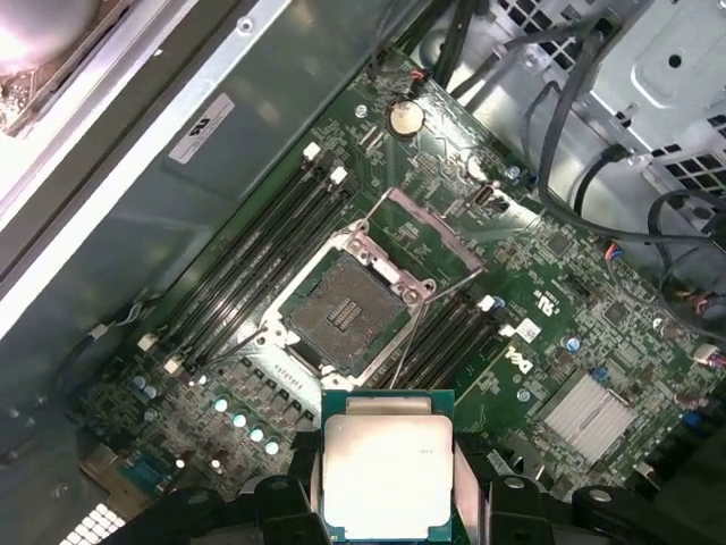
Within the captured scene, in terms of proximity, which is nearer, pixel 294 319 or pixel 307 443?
pixel 307 443

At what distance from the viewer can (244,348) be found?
0.924ft

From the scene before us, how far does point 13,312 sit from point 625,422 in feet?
1.049

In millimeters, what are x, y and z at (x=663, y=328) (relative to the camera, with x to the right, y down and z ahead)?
(195, 33, 289)

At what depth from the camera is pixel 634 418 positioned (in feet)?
0.960

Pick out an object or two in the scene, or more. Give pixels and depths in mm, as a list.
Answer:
- green board (567, 295): 287 mm
- socket (340, 307): 279 mm
- cpu (387, 466): 144 mm

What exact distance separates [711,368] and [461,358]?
16.9cm

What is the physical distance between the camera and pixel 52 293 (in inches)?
6.30

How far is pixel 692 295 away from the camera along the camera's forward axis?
281 millimetres

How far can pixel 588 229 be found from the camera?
28.5 centimetres

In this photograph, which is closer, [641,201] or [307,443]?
[307,443]

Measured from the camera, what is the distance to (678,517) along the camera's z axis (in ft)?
0.823

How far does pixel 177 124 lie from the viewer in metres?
0.128

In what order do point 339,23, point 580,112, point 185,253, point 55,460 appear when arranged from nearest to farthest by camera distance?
point 339,23 → point 55,460 → point 185,253 → point 580,112

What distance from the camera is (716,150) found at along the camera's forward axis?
24.7 centimetres

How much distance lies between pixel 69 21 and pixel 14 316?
0.234 metres

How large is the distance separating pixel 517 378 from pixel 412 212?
0.127m

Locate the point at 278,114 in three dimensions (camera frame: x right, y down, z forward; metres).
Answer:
(-0.041, -0.080, 0.218)
